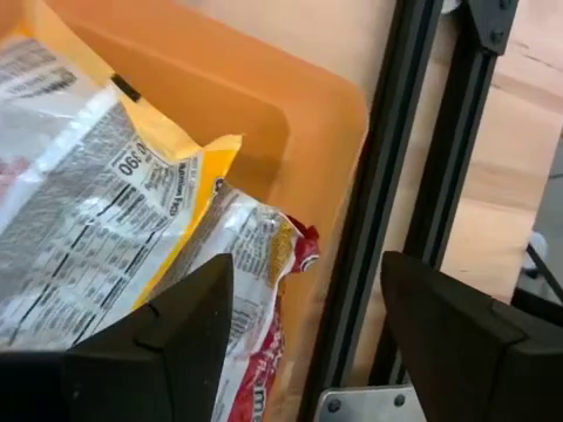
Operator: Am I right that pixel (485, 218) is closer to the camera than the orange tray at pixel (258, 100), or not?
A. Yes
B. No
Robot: B. No
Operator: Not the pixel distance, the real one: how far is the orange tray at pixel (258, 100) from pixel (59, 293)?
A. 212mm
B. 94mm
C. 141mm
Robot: C. 141mm
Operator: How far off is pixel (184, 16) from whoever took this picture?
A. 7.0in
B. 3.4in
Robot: A. 7.0in
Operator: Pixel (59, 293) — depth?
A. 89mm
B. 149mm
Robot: B. 149mm
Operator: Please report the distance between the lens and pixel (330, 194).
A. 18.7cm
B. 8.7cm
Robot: A. 18.7cm
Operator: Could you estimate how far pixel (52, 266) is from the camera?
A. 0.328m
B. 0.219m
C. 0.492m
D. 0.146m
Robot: D. 0.146m
